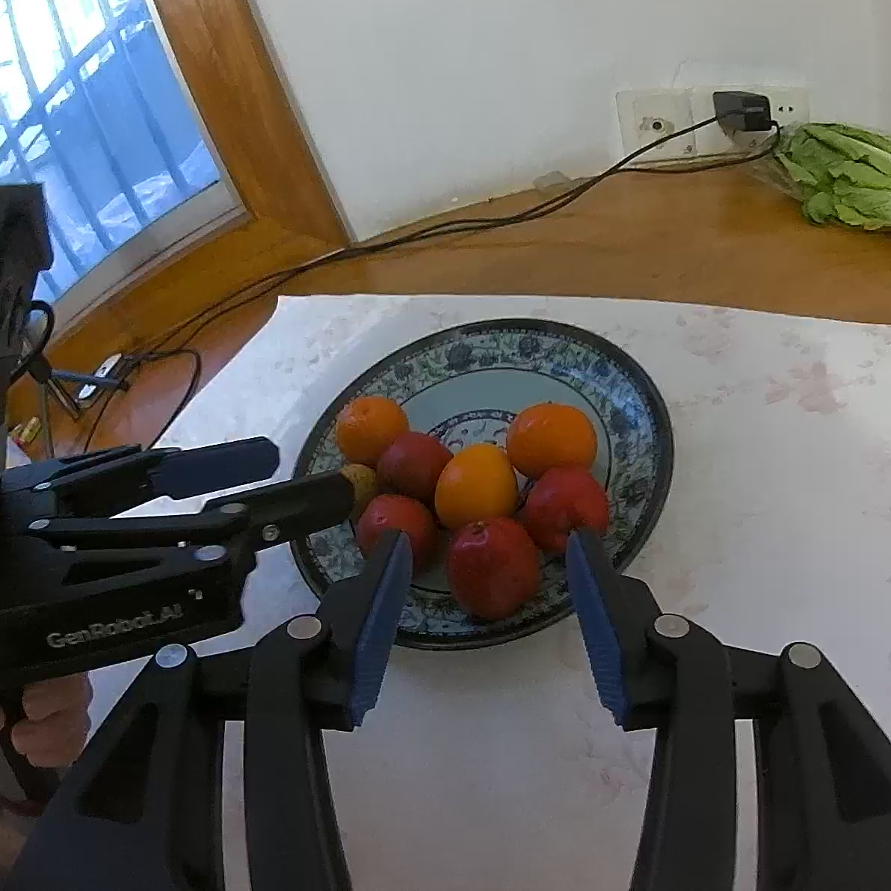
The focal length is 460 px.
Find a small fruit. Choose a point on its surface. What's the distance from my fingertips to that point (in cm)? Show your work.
Where the fingertips would meet: pixel (496, 549), depth ≈ 12.9 cm
Small fruit: pixel (492, 565), depth ≈ 14.4 cm
Ahead = object depth - fingertip depth = 14.4 - 12.9 = 1.5 cm
Right of the fingertips ≈ -0.1 cm
Down from the fingertips ≈ 1.0 cm
Straight-line distance = √(ahead² + right² + down²) = √(1.5² + (-0.1)² + 1.0²) = 1.8 cm
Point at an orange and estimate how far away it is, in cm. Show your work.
Location: (475, 487)
Edges: (434, 494), (514, 474)
Apparent size = √((514 - 434)² + (494 - 474)²) = 82 px
True size ≈ 3.1 cm
Depth = focal length · true size / apparent size = 460 · 3.1 / 82 = 17.4 cm
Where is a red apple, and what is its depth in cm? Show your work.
Location: (566, 498)
Edges: (526, 526), (603, 488)
Apparent size = √((603 - 526)² + (526 - 488)²) = 86 px
True size ≈ 2.9 cm
Depth = focal length · true size / apparent size = 460 · 2.9 / 86 = 15.5 cm
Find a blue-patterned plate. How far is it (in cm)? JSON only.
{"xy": [467, 380], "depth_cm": 24.6}
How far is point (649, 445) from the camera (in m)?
0.180
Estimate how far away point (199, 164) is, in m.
0.576
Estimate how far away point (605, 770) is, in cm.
11.4
